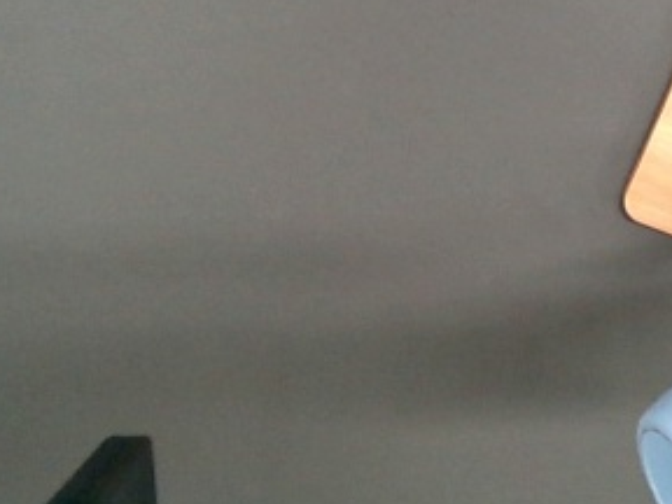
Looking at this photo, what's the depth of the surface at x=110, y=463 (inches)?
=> Somewhere near 5.9 in.
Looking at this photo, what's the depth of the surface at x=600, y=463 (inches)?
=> Somewhere near 25.1 in.
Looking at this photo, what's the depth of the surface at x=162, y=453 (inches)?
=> Somewhere near 27.7 in.
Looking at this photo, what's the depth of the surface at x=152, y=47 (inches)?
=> Somewhere near 23.9 in.
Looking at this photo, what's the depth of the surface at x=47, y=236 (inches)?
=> Somewhere near 26.2 in.
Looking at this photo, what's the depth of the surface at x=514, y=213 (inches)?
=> Somewhere near 23.3 in.
